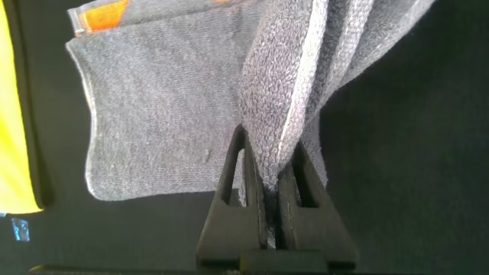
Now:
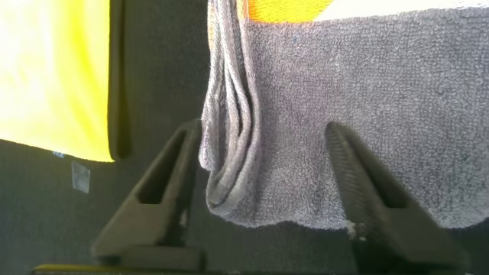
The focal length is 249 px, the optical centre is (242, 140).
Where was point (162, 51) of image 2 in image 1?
[59, 118]
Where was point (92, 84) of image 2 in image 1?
[13, 153]
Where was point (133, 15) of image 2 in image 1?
[34, 97]
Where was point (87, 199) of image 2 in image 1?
[28, 246]
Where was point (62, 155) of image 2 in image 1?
[4, 214]
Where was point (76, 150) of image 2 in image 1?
[11, 208]
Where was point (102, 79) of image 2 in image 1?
[19, 148]
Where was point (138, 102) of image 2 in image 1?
[51, 159]
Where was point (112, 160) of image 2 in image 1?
[40, 209]
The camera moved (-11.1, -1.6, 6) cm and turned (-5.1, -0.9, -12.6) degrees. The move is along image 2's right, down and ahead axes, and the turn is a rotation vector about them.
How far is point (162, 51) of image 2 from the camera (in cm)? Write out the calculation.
Match in image 1: (59, 118)
Lens distortion: small
With the camera's turn undone = (59, 118) rotated by (5.1, 0.9, 12.6) degrees = (73, 56)
Shift in x = 73 - 162 = -89 px
Pixels from centre = 73 - 242 = -169 px
Depth = (focal length * move right - pixels from centre * move ahead) / shift = (249 * (-11.1) - (-169) * 6) / (-89) = (-2763.9 - (-1014)) / (-89) = -1749.9 / (-89) = 19.7 cm
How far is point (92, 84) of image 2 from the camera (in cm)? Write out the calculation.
Match in image 1: (13, 153)
Lens distortion: small
With the camera's turn undone = (13, 153) rotated by (5.1, 0.9, 12.6) degrees = (23, 81)
Shift in x = 23 - 92 = -69 px
Pixels from centre = 23 - 242 = -219 px
Depth = (focal length * move right - pixels from centre * move ahead) / shift = (249 * (-11.1) - (-219) * 6) / (-69) = (-2763.9 - (-1314)) / (-69) = -1449.9 / (-69) = 21.0 cm
